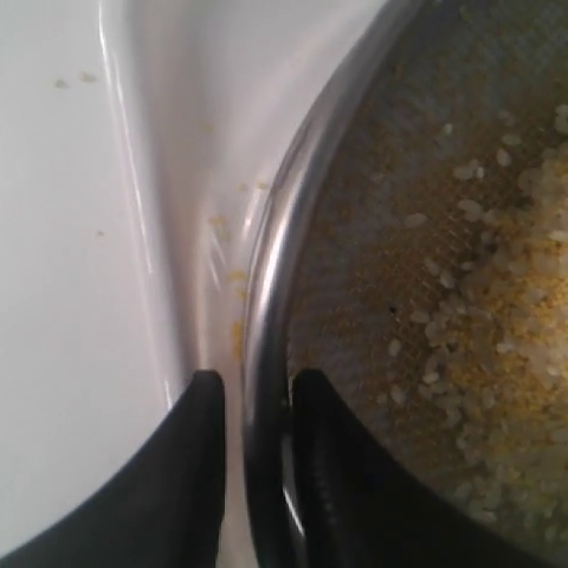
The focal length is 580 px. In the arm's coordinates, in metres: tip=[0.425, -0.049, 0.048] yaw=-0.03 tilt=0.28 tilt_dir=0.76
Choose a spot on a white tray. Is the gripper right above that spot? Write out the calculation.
White tray: pixel (179, 142)
Spot straight below the gripper: (257, 412)
Gap right in the image ≈ -0.014 m
Gap up in the image ≈ 0.056 m
Image right, in the arm's axes = (cos(yaw), sin(yaw)) = (cos(-0.03), sin(-0.03)) = (1.000, -0.030)
Image up, in the arm's axes = (-sin(yaw), cos(yaw)) = (0.030, 1.000)
Move = gap right * image right + gap up * image up = -0.014 * (1.000, -0.030) + 0.056 * (0.030, 1.000) = (-0.012, 0.056) m
Goal = tip + move = (0.425, -0.049) + (-0.012, 0.056) = (0.413, 0.007) m
Distance to move = sqrt((-0.012)^2 + 0.056^2) = 0.057 m
Lined up (within 0.02 m)? 0.057 >= 0.02, so no
